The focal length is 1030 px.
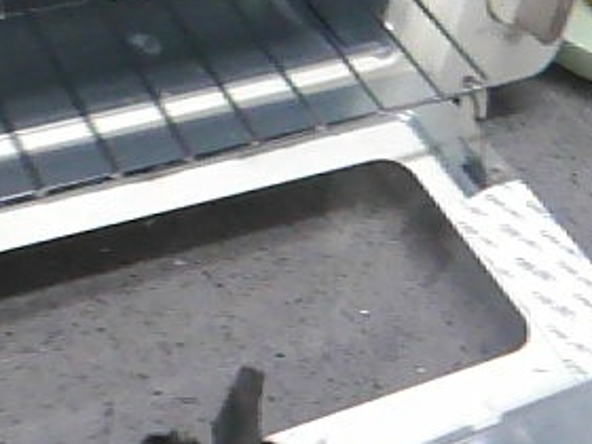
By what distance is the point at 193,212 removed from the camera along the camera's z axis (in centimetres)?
38.5

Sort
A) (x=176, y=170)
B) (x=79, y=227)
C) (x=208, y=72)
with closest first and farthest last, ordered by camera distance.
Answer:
(x=79, y=227) < (x=176, y=170) < (x=208, y=72)

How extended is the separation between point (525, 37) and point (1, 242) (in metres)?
0.22

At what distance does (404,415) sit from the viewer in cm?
29.9

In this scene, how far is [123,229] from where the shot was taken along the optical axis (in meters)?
0.37

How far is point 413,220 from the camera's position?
0.39m

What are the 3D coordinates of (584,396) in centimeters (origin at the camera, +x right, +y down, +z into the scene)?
(8.6, 5.2, 31.5)

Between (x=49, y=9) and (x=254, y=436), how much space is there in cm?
30.7

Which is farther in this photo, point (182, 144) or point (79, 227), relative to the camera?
point (182, 144)

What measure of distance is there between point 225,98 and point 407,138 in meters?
0.07

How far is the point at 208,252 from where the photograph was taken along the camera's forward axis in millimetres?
372

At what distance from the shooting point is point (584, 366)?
323 mm

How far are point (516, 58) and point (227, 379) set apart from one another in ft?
0.59

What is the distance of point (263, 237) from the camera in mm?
382

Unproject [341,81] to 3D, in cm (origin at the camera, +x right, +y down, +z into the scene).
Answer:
(1.6, -5.2, 38.8)

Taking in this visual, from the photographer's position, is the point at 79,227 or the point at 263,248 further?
the point at 263,248

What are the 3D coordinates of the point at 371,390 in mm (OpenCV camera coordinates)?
(25, 56, 343)

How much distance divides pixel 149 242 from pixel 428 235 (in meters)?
0.10

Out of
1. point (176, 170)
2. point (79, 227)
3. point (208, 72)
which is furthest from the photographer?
point (208, 72)

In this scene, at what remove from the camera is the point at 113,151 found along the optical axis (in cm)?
34.3

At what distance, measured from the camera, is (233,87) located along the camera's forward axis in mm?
373

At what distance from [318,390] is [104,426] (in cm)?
7.1

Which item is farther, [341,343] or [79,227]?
[341,343]
